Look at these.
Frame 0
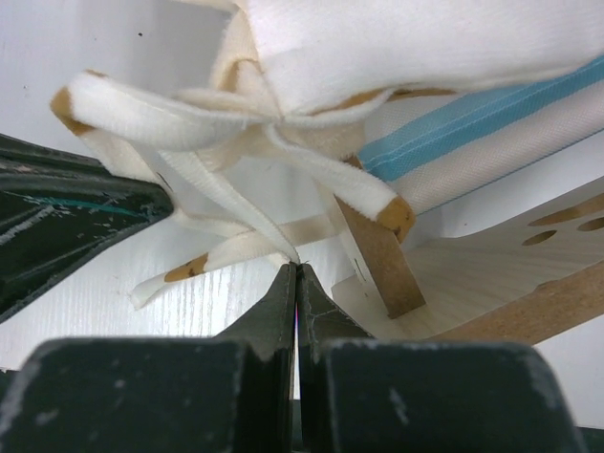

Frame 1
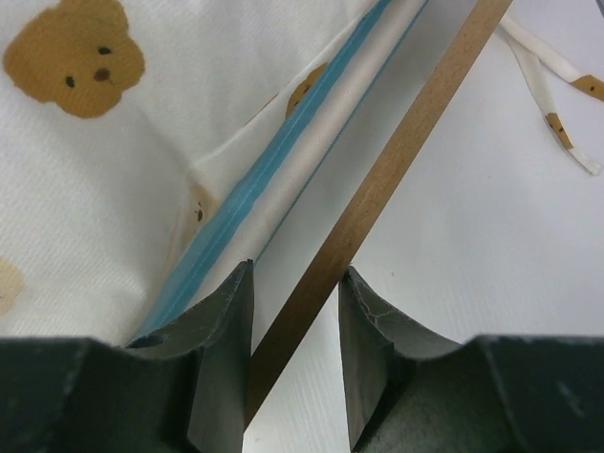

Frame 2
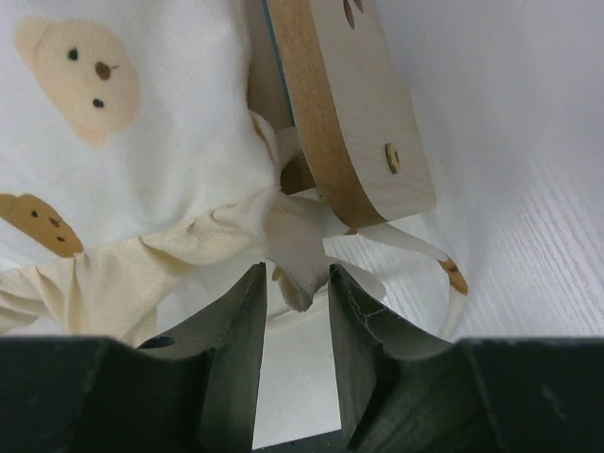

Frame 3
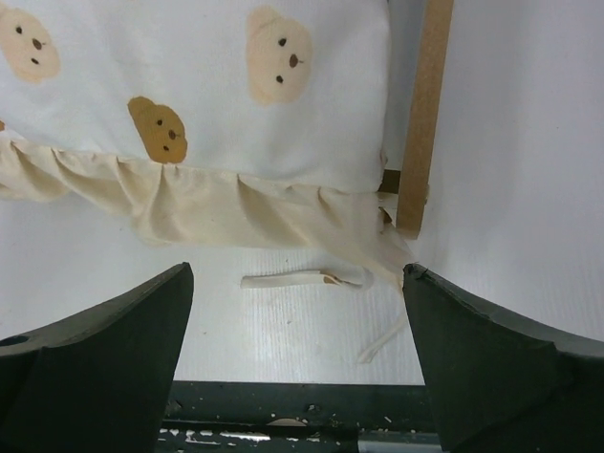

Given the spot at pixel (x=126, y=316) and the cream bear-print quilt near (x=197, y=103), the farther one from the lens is the cream bear-print quilt near (x=197, y=103).
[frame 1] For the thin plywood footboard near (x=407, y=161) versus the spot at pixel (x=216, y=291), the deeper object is the thin plywood footboard near (x=407, y=161).
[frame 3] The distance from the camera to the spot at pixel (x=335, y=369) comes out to 0.312 metres.
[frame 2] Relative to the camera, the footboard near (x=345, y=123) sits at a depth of 0.102 metres.
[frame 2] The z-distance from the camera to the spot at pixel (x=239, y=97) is 0.115 metres.
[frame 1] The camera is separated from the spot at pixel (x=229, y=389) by 0.088 metres.
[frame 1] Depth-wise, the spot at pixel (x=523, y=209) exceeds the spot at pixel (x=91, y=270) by 0.152 metres.
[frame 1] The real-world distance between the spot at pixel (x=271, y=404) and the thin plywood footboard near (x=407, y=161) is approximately 0.208 metres.
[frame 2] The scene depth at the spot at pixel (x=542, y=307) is 0.207 metres.
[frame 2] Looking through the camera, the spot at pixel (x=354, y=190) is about 0.103 metres away.
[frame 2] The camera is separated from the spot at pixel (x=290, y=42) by 0.100 metres.
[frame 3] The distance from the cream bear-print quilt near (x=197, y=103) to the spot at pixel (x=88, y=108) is 0.065 metres.
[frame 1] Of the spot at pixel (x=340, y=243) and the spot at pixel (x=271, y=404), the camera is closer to the spot at pixel (x=340, y=243).
